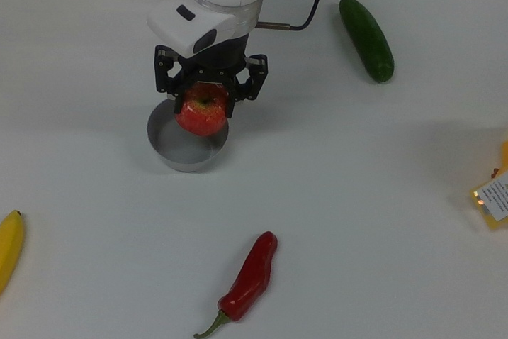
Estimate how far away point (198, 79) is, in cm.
78.3
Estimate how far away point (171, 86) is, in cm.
80.9
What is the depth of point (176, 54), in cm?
76.6
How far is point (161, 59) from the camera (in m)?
0.761
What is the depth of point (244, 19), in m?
0.674
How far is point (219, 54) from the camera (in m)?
0.719
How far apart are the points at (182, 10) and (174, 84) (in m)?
0.163
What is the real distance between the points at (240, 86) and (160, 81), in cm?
10.6
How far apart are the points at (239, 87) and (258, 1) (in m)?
0.169
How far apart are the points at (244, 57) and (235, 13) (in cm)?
12.3
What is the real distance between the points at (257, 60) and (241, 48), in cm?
5.5
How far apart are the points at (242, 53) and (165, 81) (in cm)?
11.0
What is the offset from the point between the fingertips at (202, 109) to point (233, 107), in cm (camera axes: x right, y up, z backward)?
4.1, 0.0, 2.0
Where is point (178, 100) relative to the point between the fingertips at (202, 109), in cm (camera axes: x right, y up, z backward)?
-3.1, 0.8, 3.4
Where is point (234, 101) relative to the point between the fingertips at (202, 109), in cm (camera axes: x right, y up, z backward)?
4.2, 0.6, 3.0
